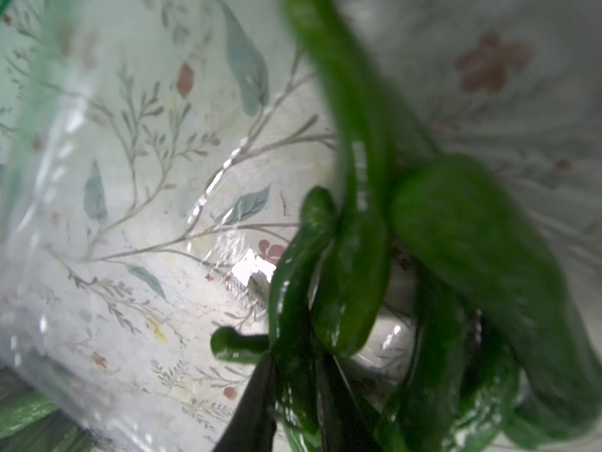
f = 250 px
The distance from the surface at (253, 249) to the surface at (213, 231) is 1.9 cm.
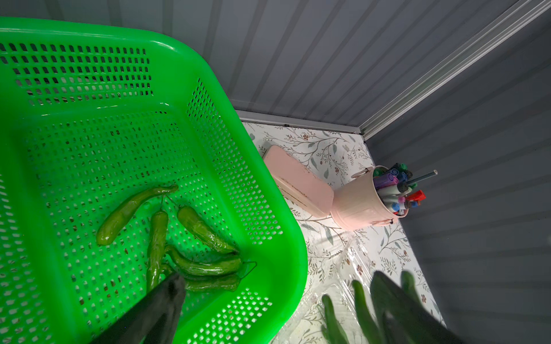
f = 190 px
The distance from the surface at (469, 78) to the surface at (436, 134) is 12.8 cm.
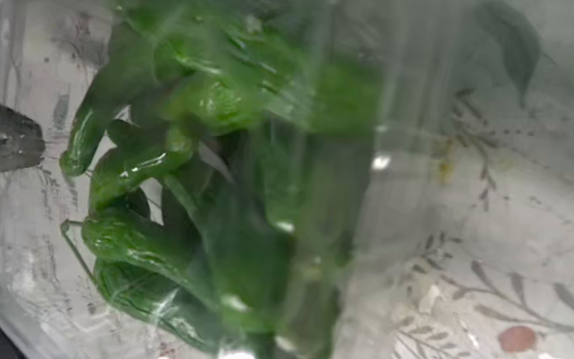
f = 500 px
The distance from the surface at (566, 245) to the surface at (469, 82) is 4.8 cm.
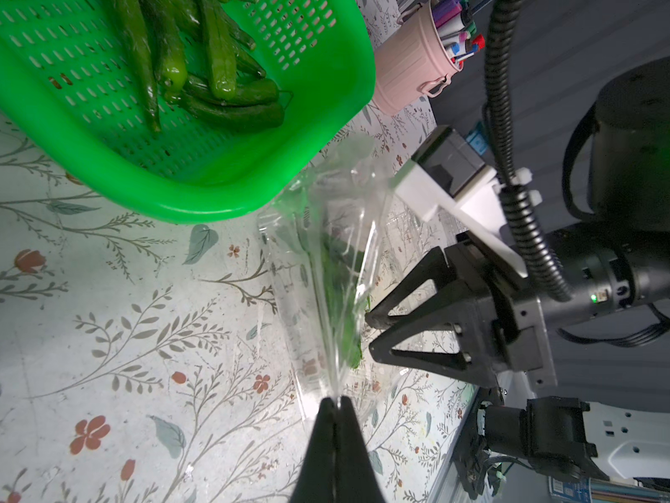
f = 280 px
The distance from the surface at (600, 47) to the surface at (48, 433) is 79.1 cm.
